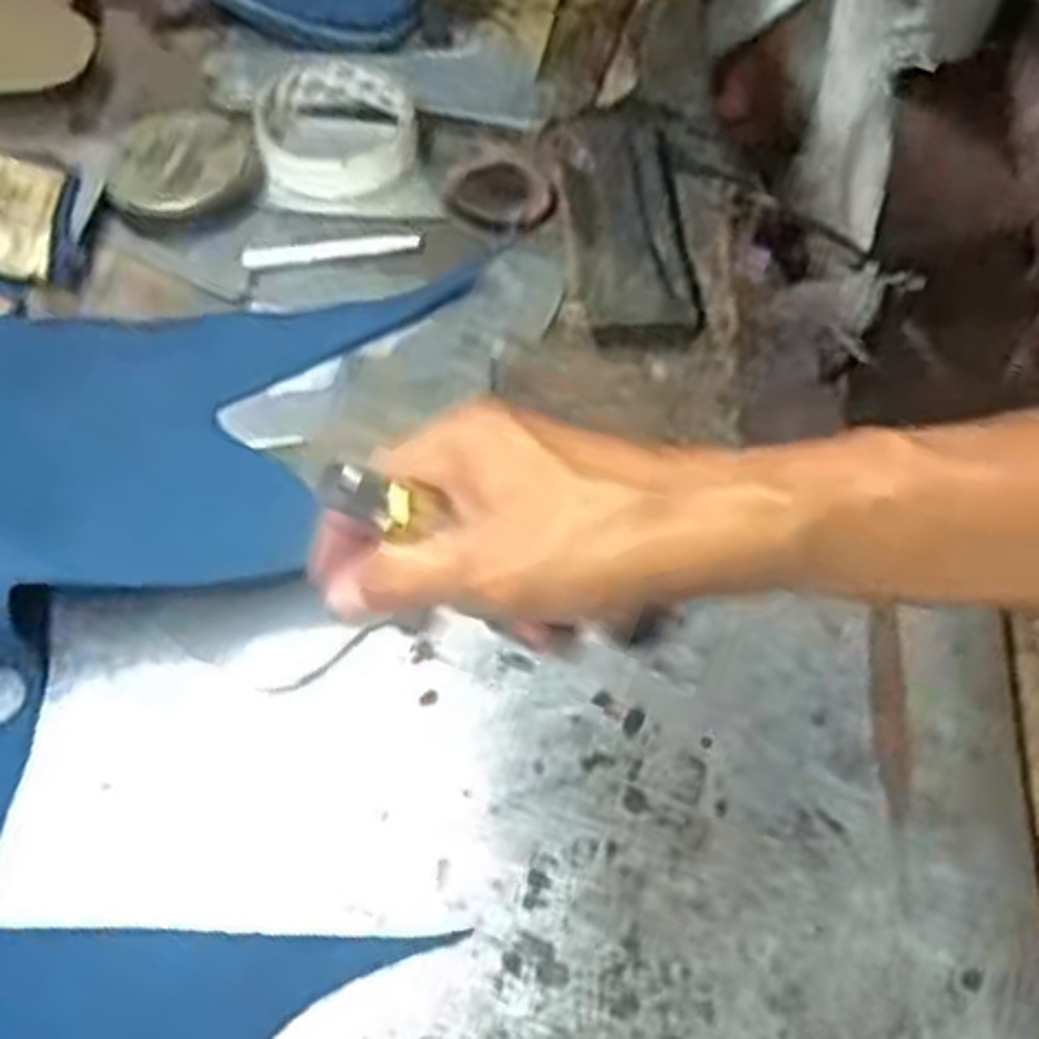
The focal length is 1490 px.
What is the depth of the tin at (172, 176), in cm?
77.6
